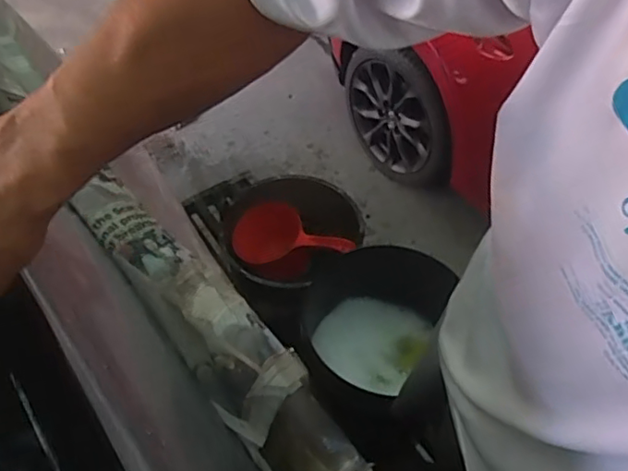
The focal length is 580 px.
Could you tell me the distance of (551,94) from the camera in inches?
10.64

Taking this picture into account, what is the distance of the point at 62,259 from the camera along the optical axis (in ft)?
1.613

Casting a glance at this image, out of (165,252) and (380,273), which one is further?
(380,273)

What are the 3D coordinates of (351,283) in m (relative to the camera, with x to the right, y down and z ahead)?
(0.072, 0.092, 1.115)

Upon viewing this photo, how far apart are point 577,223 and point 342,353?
863 mm

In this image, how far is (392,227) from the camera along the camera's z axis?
7.538ft

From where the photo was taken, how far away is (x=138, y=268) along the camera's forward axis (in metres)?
0.558

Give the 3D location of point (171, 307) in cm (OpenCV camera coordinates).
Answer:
(-13.6, 6.8, 54.2)

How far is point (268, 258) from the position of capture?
1237 mm

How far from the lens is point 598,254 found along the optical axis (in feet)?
0.920

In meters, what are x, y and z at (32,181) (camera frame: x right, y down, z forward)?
(-0.159, -0.030, 0.318)

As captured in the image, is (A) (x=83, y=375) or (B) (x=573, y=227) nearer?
(B) (x=573, y=227)

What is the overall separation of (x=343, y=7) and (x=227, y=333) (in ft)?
1.075

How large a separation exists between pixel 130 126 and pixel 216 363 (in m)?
0.268

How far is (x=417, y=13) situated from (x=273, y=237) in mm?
963

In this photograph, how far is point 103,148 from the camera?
323 millimetres

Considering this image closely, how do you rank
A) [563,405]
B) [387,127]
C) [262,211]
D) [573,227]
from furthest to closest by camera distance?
[387,127] → [262,211] → [563,405] → [573,227]

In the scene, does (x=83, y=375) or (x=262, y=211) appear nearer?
(x=83, y=375)

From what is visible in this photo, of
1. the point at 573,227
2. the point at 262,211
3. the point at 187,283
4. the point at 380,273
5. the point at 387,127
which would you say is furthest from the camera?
the point at 387,127

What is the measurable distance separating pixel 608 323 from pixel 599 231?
52 mm

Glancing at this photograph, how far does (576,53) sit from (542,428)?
269mm

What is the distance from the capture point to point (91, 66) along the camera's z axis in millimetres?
308

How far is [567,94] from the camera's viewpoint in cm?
26.1
